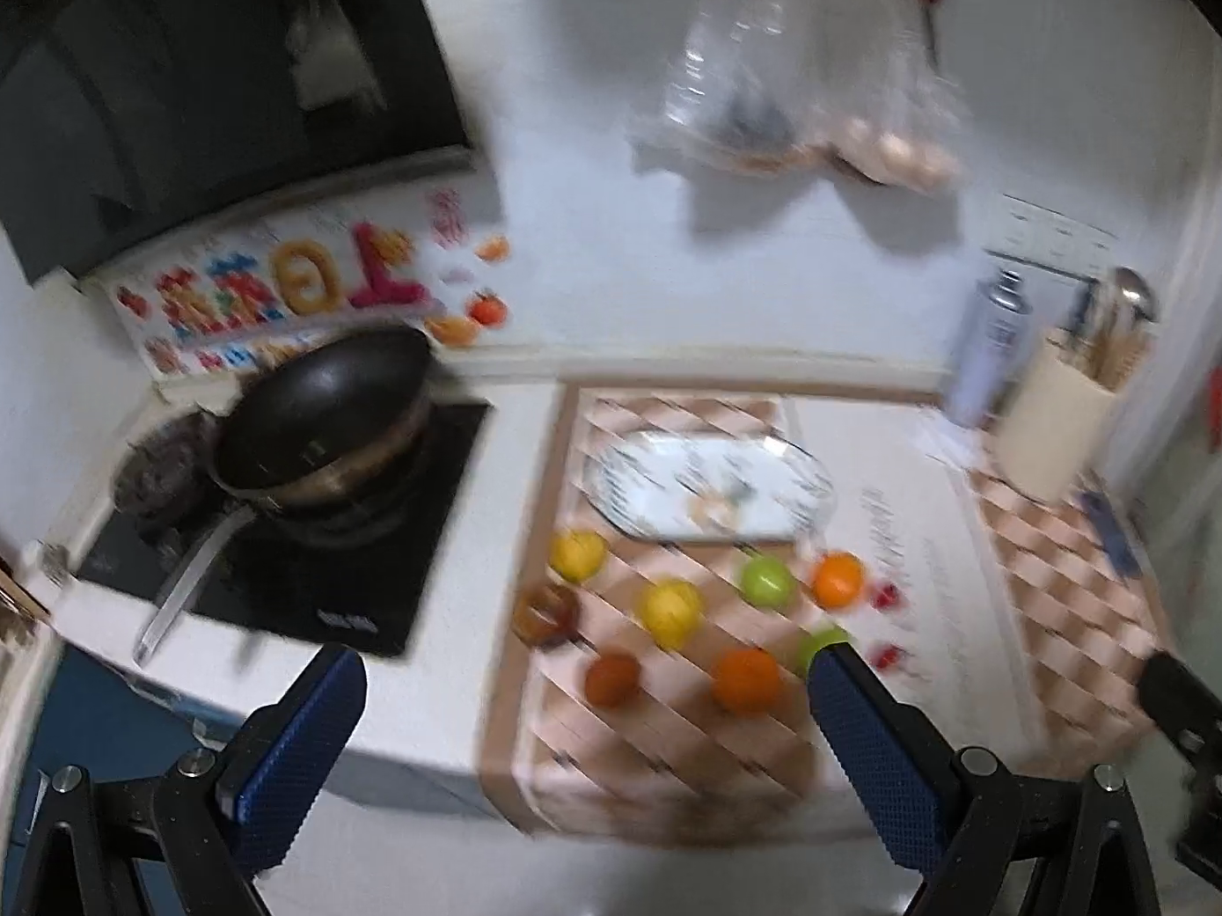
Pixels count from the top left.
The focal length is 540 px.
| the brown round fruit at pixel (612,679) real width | 0.049 m |
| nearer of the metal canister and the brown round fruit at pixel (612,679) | The brown round fruit |
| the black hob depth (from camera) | 0.572 m |
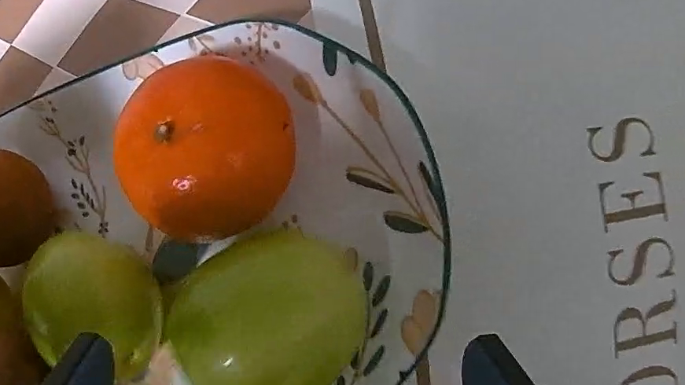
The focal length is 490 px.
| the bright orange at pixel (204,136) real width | 0.060 m |
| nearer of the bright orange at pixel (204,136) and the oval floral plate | The bright orange |
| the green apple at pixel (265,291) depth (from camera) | 0.138 m |
